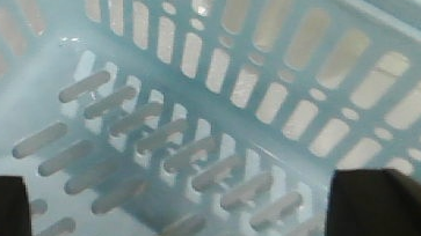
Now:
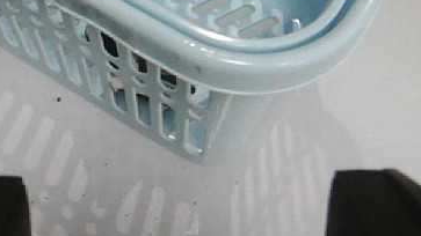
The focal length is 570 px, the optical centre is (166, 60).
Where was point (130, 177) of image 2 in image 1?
out of view
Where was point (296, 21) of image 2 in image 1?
hidden
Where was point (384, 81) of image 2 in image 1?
out of view
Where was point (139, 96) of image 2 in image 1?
out of view
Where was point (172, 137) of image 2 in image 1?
out of view
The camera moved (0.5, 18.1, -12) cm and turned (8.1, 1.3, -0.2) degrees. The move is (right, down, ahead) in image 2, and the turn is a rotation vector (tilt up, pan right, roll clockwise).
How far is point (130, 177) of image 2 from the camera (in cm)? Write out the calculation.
In image 1: out of view, so can't triangulate
Estimated depth ≈ 39.6 cm
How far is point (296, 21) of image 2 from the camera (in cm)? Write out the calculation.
In image 1: hidden, so can't triangulate
Estimated depth ≈ 46.5 cm
